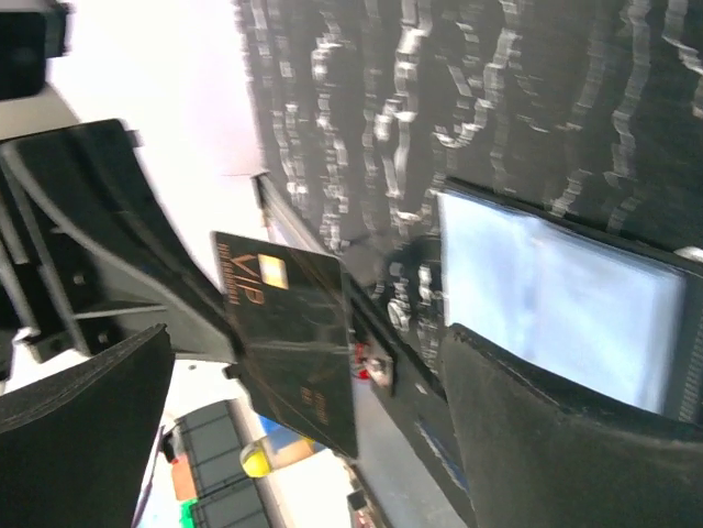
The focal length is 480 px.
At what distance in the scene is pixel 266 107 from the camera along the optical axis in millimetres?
585

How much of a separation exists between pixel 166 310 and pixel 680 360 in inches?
7.76

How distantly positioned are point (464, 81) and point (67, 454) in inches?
9.28

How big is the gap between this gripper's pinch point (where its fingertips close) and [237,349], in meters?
0.042

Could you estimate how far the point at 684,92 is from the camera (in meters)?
0.158

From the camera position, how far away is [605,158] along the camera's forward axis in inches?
7.52

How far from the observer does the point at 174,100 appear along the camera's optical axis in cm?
61.9

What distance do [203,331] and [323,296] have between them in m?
0.059

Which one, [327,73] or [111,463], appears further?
[327,73]

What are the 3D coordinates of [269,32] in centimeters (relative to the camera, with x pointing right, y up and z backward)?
(-8.5, 23.9, -48.7)

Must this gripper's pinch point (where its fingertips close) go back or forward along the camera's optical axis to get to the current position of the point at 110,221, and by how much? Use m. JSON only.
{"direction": "forward", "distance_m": 0.040}

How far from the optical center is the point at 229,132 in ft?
2.249

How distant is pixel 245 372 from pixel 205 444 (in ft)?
5.303

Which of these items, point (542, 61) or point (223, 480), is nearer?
point (542, 61)

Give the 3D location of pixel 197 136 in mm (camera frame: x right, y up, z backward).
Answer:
(-222, 182, -665)

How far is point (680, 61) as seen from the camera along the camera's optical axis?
0.156 metres

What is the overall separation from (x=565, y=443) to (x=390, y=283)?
34.6 centimetres

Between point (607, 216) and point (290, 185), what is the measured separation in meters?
0.457

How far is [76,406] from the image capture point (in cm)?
8.2

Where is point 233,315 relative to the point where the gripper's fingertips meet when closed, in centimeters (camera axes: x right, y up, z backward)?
(-2.3, 0.0, -2.5)

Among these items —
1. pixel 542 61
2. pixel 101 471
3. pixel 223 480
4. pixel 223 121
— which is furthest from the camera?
pixel 223 480

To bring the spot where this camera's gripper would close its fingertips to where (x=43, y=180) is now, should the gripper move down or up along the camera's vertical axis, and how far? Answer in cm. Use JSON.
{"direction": "up", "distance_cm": 5.2}

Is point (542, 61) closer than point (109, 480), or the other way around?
point (109, 480)

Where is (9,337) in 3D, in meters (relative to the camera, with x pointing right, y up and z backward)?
(-0.195, -0.041, -0.253)

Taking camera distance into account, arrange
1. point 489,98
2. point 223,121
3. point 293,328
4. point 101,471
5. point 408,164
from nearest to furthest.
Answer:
point 101,471
point 293,328
point 489,98
point 408,164
point 223,121

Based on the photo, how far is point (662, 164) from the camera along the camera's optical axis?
0.172 m

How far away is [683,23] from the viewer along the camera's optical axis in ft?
0.499
